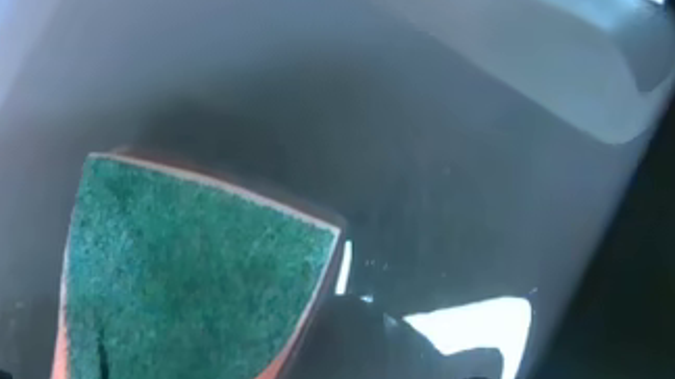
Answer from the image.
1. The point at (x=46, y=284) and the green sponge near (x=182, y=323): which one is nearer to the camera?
green sponge near (x=182, y=323)
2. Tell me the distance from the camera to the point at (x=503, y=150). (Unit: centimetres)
16.6
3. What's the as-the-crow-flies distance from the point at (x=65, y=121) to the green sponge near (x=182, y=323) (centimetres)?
6.7
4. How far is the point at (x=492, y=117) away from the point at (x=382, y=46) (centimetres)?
3.1
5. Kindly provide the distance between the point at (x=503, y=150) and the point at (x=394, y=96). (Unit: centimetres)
2.8
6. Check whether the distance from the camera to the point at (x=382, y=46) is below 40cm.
yes
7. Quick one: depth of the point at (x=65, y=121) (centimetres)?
16.4
